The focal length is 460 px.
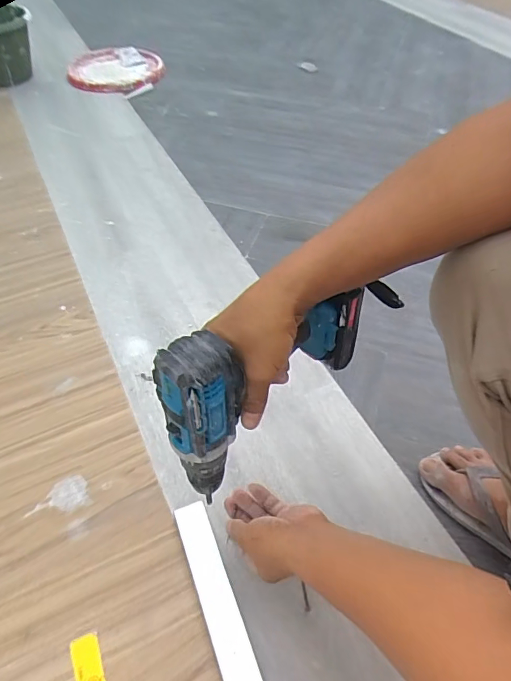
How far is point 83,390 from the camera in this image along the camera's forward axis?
0.707 metres

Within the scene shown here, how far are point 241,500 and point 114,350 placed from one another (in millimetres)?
352

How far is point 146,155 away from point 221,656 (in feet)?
3.507

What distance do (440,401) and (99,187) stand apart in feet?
2.760

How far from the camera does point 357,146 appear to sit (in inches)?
45.93

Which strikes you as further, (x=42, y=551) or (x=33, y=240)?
(x=33, y=240)

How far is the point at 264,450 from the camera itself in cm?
64.2

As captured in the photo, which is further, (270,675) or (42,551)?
(42,551)

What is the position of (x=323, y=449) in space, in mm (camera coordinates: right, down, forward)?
(97, 154, 643)

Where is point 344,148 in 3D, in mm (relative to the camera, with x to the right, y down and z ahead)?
(226, -484, 1152)

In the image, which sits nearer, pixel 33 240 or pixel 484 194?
pixel 484 194

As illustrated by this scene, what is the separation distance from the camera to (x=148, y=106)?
1308 millimetres

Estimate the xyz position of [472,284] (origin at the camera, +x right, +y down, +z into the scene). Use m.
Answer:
(0.164, -0.043, 0.344)

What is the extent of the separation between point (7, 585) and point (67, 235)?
0.649 metres

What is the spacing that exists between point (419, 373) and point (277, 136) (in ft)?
2.537

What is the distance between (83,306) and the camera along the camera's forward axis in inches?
31.87

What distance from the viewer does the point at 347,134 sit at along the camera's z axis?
3.935 ft

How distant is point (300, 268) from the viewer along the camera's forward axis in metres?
0.348

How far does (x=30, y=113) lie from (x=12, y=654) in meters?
1.275

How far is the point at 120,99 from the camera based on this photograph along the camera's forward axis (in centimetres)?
129.5

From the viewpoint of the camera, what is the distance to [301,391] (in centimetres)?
71.0

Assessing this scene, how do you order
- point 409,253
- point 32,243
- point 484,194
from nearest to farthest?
1. point 484,194
2. point 409,253
3. point 32,243

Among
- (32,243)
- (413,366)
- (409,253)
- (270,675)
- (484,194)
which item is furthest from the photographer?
(32,243)
